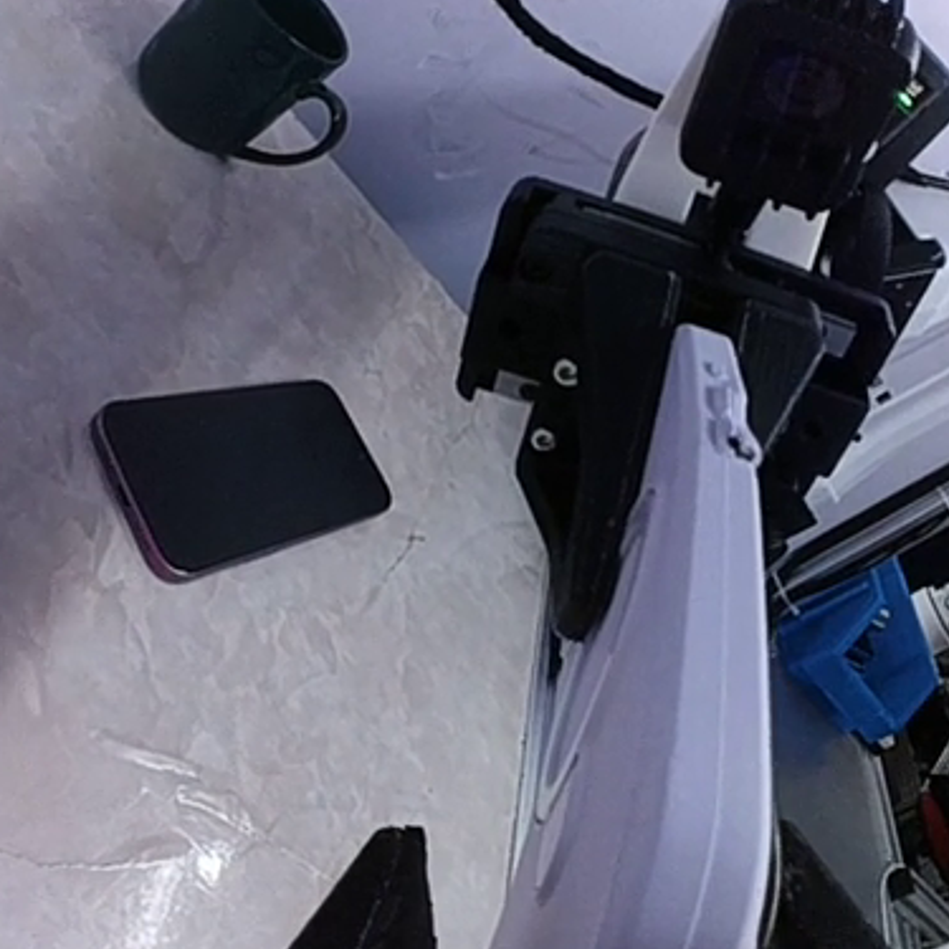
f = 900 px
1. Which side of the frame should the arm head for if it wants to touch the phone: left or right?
left
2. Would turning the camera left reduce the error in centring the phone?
yes
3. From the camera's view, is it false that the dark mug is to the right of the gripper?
yes
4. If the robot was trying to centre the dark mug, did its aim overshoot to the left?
no
